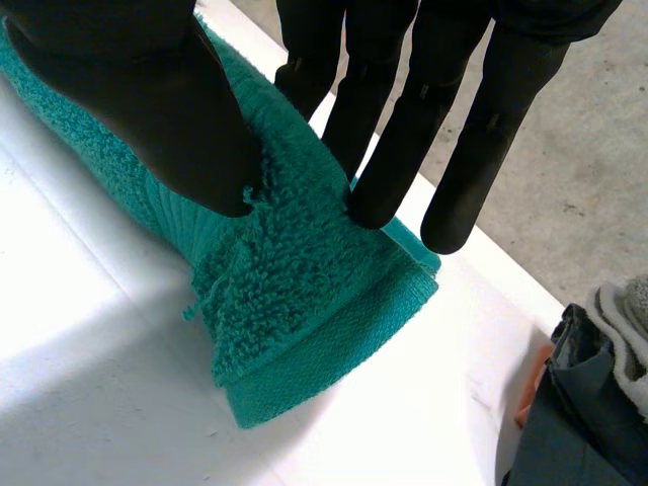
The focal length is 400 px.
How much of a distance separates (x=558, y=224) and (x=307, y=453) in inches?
21.54

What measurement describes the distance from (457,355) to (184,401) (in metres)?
0.210

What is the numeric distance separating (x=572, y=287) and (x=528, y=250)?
0.269ft

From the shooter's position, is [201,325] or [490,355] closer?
[201,325]

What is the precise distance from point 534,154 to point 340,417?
1.701 ft

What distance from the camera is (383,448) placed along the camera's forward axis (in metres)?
0.203

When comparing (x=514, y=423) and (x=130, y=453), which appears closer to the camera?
(x=130, y=453)

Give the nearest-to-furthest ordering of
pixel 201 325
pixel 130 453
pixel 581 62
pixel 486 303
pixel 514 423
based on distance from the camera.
pixel 130 453
pixel 201 325
pixel 514 423
pixel 486 303
pixel 581 62

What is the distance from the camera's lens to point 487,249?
0.554m

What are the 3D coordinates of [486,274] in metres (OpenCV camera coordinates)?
(0.197, 0.042, 0.472)

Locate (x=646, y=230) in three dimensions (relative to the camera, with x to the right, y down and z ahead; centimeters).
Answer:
(43.9, -1.3, 53.1)

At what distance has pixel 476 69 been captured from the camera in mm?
571

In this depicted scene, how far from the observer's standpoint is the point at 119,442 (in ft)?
0.455

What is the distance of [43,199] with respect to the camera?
183 mm

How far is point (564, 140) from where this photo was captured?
54.6 centimetres

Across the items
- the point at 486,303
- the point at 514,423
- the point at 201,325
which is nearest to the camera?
the point at 201,325

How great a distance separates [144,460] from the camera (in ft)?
0.459

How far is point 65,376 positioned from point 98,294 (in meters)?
0.038

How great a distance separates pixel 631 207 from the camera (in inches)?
20.95

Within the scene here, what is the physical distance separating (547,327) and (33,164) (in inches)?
19.03

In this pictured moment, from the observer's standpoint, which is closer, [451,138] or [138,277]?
[138,277]

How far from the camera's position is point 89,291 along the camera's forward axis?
16.9 cm

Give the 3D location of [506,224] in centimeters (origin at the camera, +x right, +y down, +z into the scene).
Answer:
(28.6, -2.4, 61.1)
